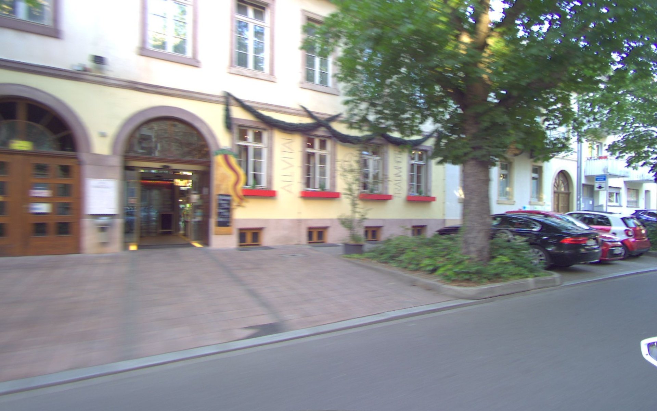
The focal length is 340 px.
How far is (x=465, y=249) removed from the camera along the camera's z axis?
6.85 m

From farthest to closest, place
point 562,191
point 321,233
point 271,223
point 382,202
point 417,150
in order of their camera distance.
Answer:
point 562,191
point 417,150
point 382,202
point 321,233
point 271,223

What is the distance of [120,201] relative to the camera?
1028 cm

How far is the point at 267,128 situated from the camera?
35.8 feet

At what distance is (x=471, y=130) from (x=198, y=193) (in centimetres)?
870

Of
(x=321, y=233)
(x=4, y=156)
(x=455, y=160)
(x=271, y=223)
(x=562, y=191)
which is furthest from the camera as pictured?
(x=562, y=191)

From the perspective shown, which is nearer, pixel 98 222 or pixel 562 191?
pixel 98 222

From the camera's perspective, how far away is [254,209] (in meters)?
10.7

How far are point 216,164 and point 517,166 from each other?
15.5 meters

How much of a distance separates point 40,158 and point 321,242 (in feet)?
25.9

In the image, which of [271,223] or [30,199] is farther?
[271,223]

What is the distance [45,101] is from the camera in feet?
26.4

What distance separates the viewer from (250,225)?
10.6 metres

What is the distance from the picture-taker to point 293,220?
444 inches

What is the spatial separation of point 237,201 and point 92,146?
389 cm

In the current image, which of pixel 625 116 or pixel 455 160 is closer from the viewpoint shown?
pixel 455 160

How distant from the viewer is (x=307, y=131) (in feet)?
38.2

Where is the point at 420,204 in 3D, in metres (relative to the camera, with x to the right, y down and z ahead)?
(3.82, -0.13, 14.34)

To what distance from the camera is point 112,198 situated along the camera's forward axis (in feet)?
28.6

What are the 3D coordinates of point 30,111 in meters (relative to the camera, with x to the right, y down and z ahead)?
(-10.30, -3.18, 11.56)

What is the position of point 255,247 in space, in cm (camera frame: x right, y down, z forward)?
(-230, 116, 1017)

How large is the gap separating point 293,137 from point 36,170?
775 centimetres

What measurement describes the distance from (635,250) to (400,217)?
831cm
